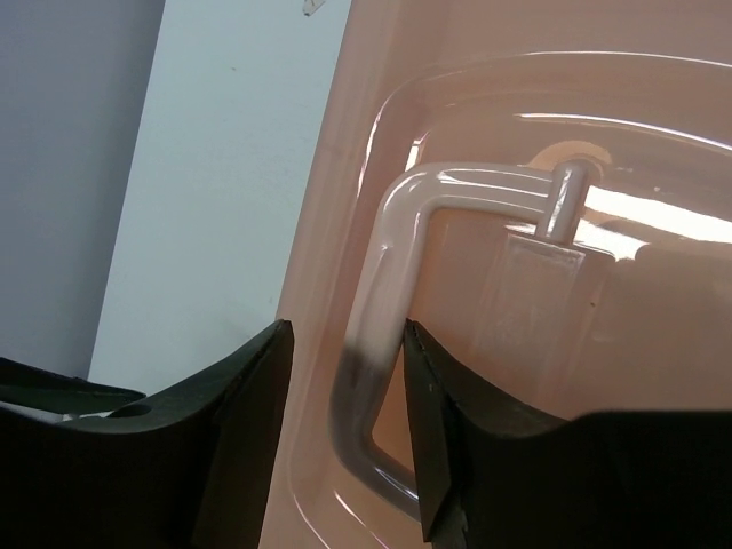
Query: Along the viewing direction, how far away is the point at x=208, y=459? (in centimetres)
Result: 7.0
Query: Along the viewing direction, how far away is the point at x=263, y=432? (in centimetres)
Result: 10.7
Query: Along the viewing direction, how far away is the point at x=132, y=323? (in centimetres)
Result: 62.5
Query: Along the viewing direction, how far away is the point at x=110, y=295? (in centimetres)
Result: 65.9
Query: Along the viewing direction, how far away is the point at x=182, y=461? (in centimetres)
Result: 6.0
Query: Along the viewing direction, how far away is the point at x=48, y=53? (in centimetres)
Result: 53.4
